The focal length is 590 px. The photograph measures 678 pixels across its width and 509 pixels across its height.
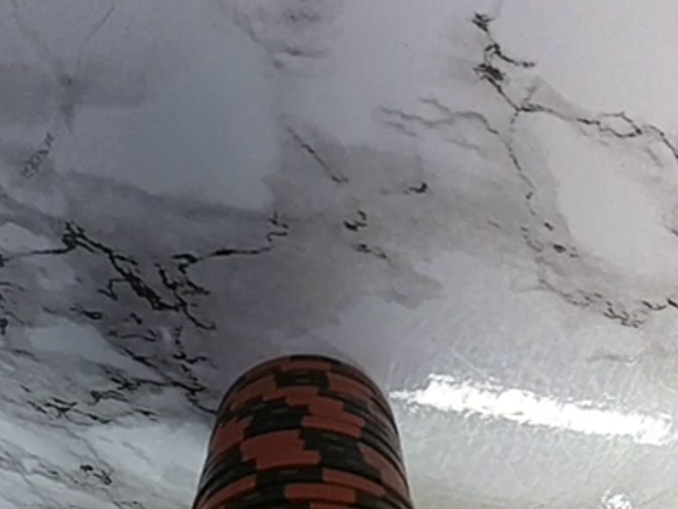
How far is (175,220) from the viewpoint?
113mm

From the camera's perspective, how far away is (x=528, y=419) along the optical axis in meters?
0.130

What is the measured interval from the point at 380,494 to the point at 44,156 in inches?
3.55

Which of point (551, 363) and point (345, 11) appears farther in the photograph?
point (551, 363)

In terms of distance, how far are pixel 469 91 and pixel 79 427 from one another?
0.114 m

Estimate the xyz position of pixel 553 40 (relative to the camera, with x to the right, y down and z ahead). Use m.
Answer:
(0.043, -0.042, 0.107)

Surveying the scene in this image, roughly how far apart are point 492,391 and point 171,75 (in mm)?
95

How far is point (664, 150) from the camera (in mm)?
114

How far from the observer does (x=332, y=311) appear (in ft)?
0.393

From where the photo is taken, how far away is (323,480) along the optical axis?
3.33 inches

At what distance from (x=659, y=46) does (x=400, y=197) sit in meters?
0.066

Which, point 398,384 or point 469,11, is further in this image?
point 398,384

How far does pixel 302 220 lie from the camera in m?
0.114

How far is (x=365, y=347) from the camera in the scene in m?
0.122

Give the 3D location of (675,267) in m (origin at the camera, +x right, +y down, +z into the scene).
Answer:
(0.078, 0.003, 0.121)

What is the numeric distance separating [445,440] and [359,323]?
0.036 m

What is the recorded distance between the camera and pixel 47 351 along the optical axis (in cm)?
11.9

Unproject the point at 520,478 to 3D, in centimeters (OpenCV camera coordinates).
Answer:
(4.5, 5.5, 13.5)

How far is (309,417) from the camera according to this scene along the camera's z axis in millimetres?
100

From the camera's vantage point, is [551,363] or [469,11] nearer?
[469,11]
